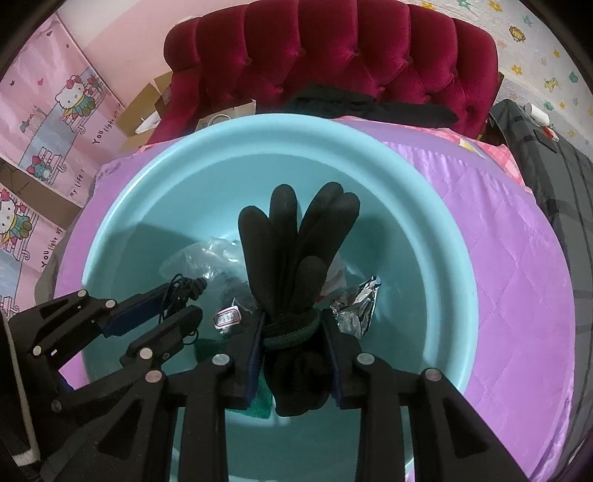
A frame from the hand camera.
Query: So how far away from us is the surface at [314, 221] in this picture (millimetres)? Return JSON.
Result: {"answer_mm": 137}
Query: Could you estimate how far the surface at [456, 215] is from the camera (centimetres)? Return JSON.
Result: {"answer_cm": 18.7}
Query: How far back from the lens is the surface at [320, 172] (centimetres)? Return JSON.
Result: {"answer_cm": 15.1}
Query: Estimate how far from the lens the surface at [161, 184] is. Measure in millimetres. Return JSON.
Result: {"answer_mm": 159}
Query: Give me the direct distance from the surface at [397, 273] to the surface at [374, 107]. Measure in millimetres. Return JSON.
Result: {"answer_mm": 610}
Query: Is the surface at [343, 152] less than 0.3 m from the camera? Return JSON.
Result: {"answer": true}
